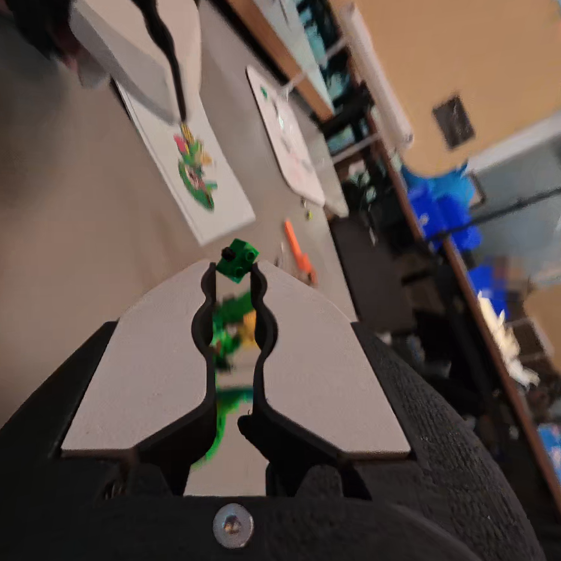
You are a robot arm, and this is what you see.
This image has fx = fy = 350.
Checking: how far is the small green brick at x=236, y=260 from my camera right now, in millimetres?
Along the camera's viewing axis, the small green brick at x=236, y=260 is 137 mm out.
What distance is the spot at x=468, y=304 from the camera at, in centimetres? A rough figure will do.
Along the camera's viewing axis, the spot at x=468, y=304 is 172 cm out.
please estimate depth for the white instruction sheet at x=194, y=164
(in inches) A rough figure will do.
The depth of the white instruction sheet at x=194, y=164 is 13 in.
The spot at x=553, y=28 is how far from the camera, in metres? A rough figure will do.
From the lens, the spot at x=553, y=28 is about 0.52 m away.
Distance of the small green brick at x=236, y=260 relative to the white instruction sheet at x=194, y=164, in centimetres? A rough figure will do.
The real-world distance between the white instruction sheet at x=194, y=164 and the small green brick at x=236, y=260 is approximately 22 cm.
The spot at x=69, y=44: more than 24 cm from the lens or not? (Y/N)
N.
